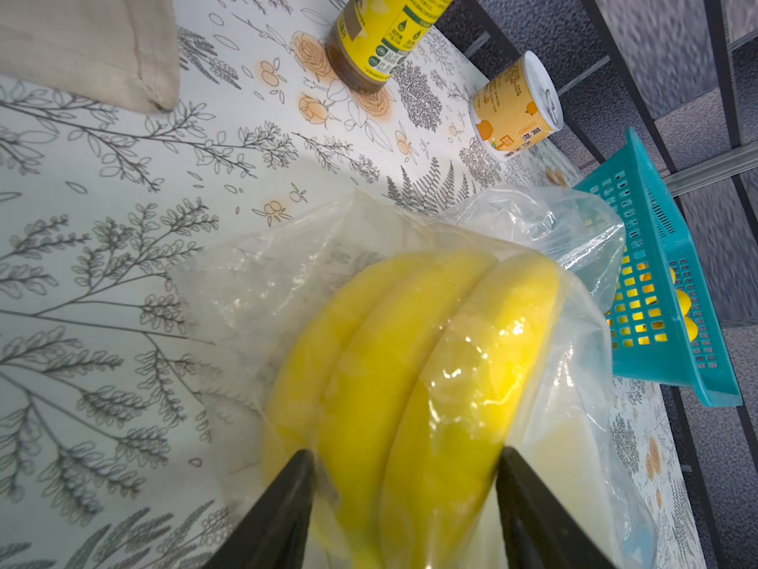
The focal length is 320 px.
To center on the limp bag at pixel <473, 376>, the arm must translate right.
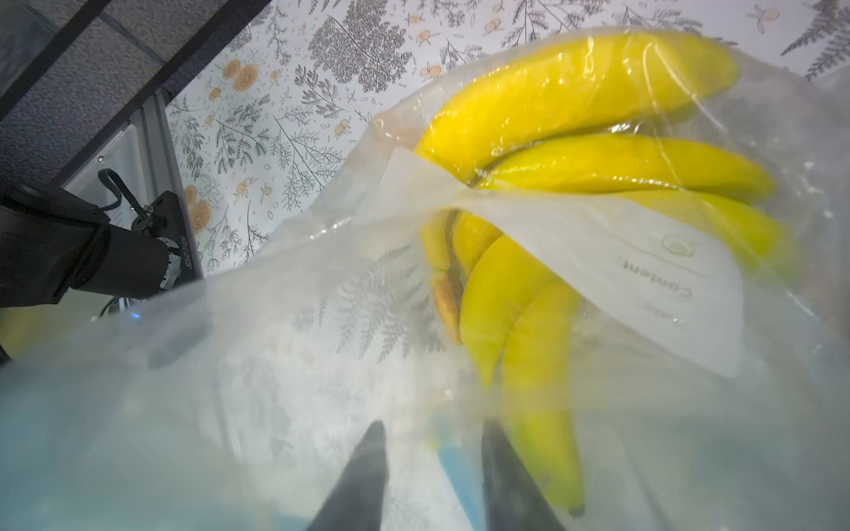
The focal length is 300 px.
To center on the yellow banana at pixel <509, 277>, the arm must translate right.
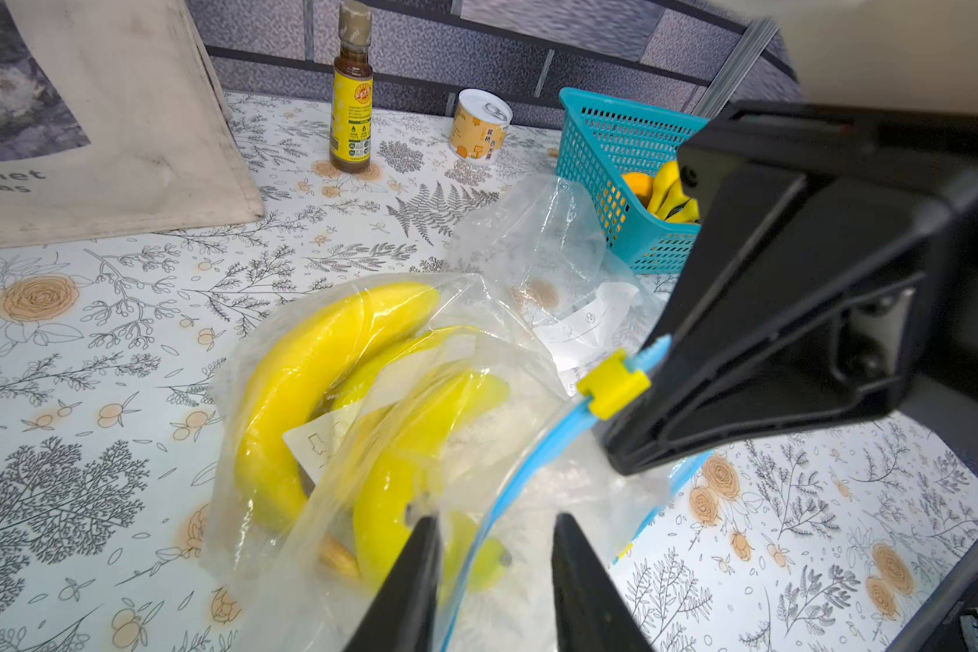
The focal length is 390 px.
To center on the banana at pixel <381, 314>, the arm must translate left.
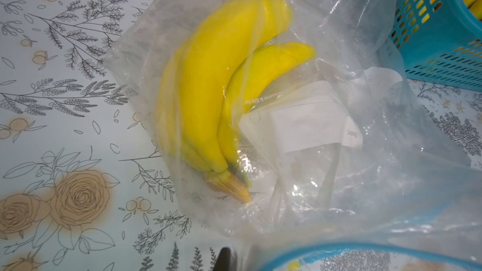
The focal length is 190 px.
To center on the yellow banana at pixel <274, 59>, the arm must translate right.
